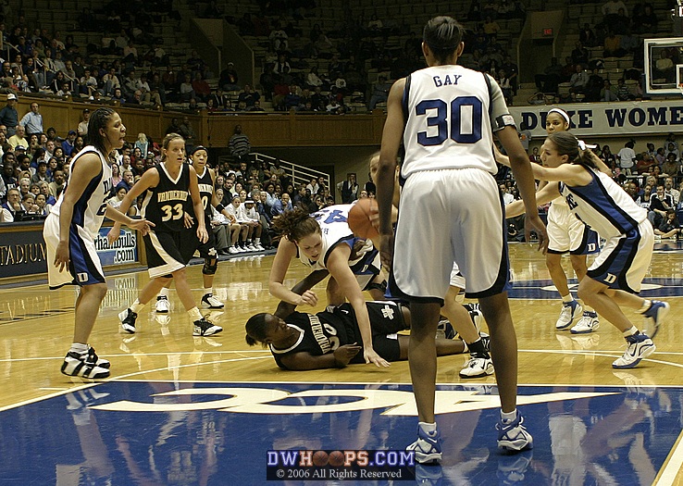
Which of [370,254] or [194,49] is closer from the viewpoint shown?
[370,254]

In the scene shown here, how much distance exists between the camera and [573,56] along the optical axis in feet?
189

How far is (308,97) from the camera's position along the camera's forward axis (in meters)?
56.9

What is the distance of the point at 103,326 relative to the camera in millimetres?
17359

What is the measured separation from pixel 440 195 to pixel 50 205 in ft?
77.9

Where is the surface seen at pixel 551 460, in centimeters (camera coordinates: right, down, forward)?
(84, 87, 716)

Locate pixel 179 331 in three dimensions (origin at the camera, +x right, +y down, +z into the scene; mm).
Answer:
(-1480, 809, 16281)

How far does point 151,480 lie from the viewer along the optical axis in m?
6.97

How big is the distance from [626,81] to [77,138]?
23234mm

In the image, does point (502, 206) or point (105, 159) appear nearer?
point (502, 206)

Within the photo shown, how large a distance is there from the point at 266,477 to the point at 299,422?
1.87m

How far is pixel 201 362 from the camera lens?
12.9 m

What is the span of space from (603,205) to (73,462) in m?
5.31

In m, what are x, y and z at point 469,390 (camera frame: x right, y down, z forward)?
(0.73, 0.84, 10.21)

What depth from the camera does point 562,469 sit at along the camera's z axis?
6887 millimetres

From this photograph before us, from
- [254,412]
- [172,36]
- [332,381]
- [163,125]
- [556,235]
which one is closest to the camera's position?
[254,412]

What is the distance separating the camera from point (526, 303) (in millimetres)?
18953

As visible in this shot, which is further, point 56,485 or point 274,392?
point 274,392

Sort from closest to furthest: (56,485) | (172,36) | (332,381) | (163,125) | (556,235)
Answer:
(56,485) → (332,381) → (556,235) → (163,125) → (172,36)

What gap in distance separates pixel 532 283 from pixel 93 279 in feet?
38.5

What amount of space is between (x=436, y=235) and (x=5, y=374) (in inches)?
231

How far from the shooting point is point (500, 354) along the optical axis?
753cm

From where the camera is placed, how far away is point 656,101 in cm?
5291
